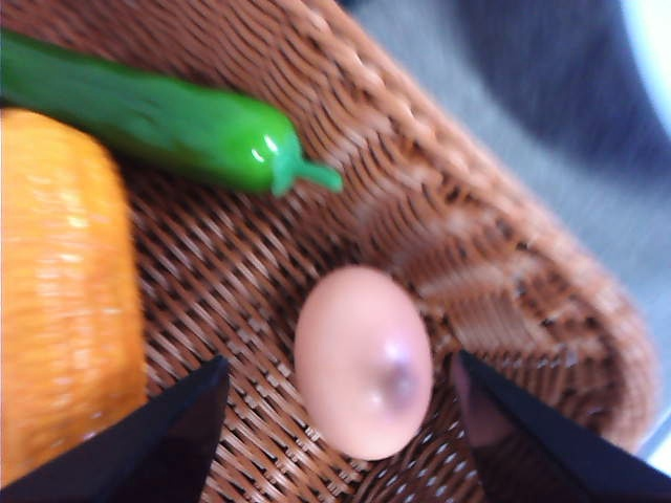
<question>What gripper opening do I need for the egg at (362,351)?</question>
<answer>4.4 cm</answer>
<question>Work out how far the egg at (362,351) is from the camera's viewpoint.</question>
<answer>14.4 cm</answer>
